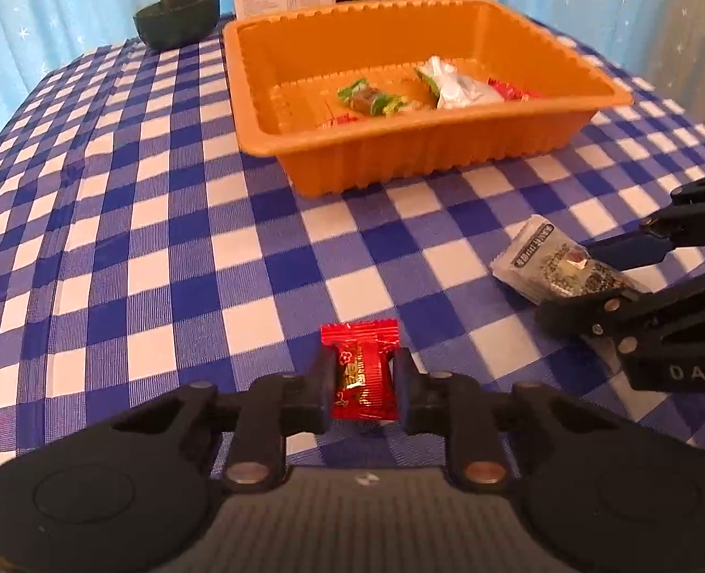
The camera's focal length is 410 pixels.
Q: depth from camera for pixel (640,162)
No need to be exact. Say it as you would aloud.
A: twenty-seven centimetres
Q: How far does the camera sit from pixel (80,224)? No need to be exact. Say it as you would aloud.
A: twenty-five centimetres
Q: Which of the two, the green-wrapped candy seen at (372,99) or the blue-and-white checked worktop seen at (150,252), is further from the camera?
A: the green-wrapped candy
Q: Tell me the distance from the viewpoint to the red candy seen at (362,375). No need to be exact. Say it as you would aloud.
A: fifteen centimetres
